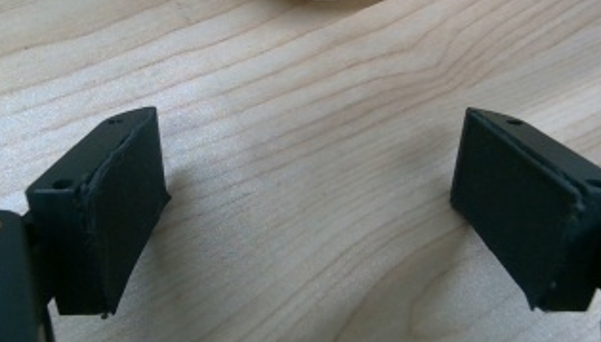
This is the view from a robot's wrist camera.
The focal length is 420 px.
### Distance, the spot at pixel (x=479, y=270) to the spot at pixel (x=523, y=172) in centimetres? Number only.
3.6

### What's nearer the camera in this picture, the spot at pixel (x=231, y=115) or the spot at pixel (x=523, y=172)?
spot at pixel (x=523, y=172)

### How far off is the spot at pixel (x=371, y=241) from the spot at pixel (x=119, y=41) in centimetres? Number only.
9.5

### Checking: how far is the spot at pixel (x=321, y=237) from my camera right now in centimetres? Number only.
10.6

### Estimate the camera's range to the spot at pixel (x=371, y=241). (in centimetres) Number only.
10.6

